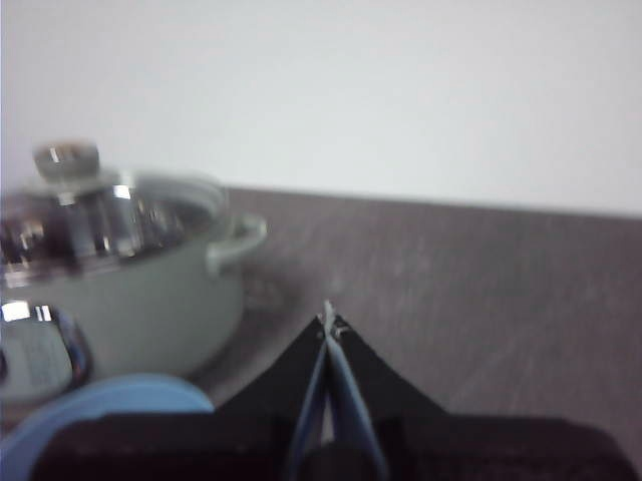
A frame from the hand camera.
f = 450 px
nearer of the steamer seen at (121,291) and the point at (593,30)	The steamer seen at (121,291).
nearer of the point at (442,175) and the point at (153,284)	The point at (153,284).
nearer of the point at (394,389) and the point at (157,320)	The point at (394,389).
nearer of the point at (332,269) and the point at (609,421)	The point at (609,421).
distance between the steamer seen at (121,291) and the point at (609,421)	14.1 inches.
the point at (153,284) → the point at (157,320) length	1.1 inches.
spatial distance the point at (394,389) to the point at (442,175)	28.3 inches.
